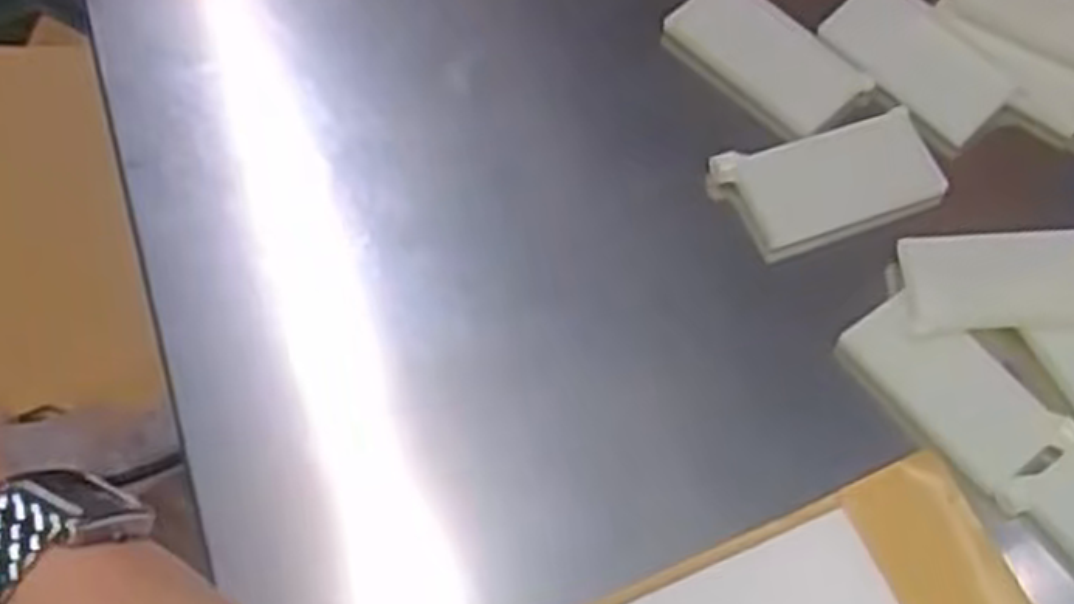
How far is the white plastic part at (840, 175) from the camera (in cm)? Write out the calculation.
Opposite edges: (712, 197), (915, 127)
Physical size ≈ 7.8 cm
Size in pixels = sqrt((915 - 712)^2 + (197 - 127)^2) = 215 px
Focal length ≈ 1250 px
Depth = focal length * physical size / size in pixels = 1250 * 7.8 / 215 = 45.3 cm
